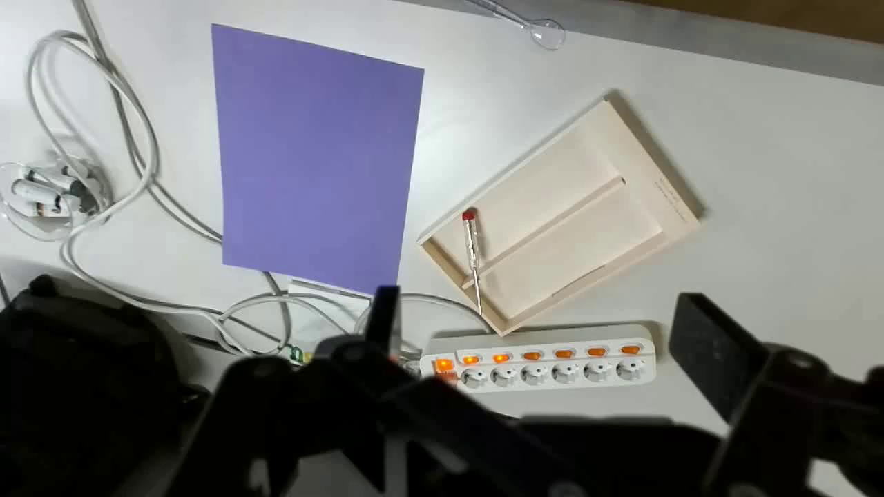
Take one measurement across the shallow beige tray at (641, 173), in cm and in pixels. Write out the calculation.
Actual size: about 18.9 cm
Opposite edges: (515, 163), (601, 281)
Size in the image = sqrt((601 - 515)^2 + (281 - 163)^2) = 146 px
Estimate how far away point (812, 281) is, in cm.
61.5
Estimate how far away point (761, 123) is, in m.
0.54
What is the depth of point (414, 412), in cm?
8.9
